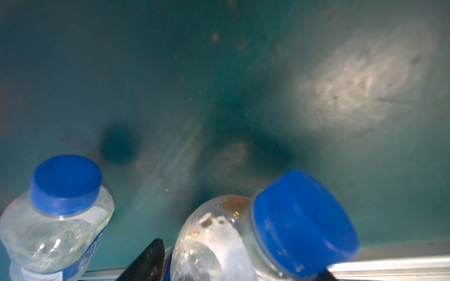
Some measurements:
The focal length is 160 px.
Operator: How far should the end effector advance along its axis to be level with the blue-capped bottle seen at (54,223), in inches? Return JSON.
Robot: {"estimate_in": 0.2}
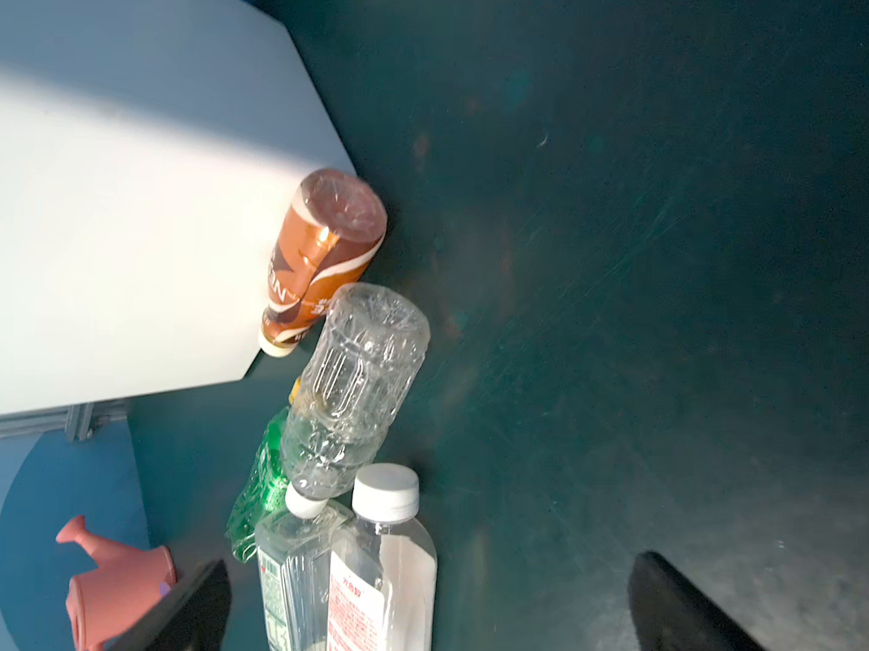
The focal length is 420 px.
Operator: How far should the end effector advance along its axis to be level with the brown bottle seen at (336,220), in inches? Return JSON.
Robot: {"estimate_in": 7.3}
